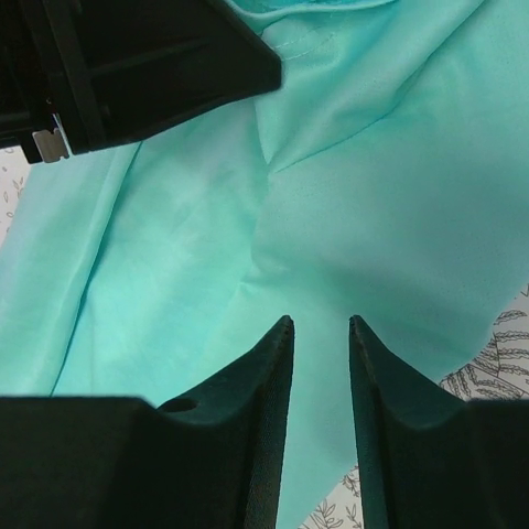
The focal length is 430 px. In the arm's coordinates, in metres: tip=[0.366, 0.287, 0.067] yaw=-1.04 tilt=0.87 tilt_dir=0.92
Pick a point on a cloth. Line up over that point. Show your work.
Cloth: pixel (428, 154)
Where the gripper would land: (358, 306)
Offset right in the image: about 0.028 m
Offset up in the image: about 0.061 m
Image right, in the arm's axes = (cos(yaw), sin(yaw)) = (cos(-1.04), sin(-1.04)) = (0.506, -0.862)
Image up, in the arm's axes = (-sin(yaw), cos(yaw)) = (0.862, 0.506)
Move = offset right * image right + offset up * image up = 0.028 * (0.506, -0.862) + 0.061 * (0.862, 0.506) = (0.067, 0.007) m
New position = tip + move = (0.366, 0.287) + (0.067, 0.007) = (0.433, 0.294) m
Distance to move = sqrt(0.067^2 + 0.007^2) = 0.067 m
Lined up already (within 0.02 m)? 0.067 >= 0.02, so no
